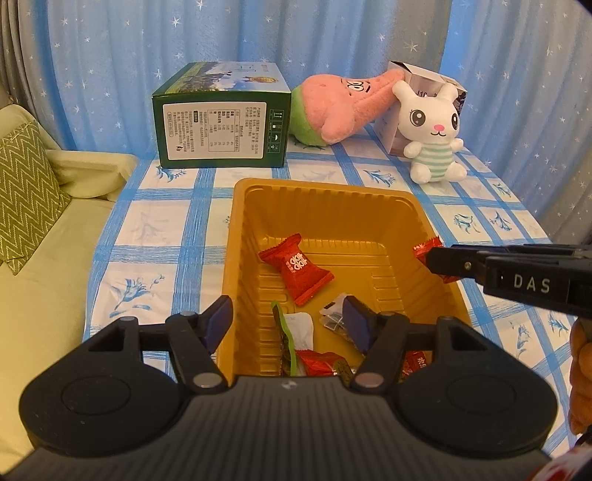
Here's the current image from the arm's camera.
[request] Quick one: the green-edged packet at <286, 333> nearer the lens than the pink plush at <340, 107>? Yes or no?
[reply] Yes.
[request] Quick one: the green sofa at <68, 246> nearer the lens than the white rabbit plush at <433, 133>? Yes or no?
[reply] No.
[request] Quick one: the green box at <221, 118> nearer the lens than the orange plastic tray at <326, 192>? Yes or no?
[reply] No.
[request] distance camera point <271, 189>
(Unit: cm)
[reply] ~29.1 cm.
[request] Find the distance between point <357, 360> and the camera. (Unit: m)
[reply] ~0.232 m.
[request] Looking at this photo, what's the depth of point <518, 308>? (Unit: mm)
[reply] ~288 mm.
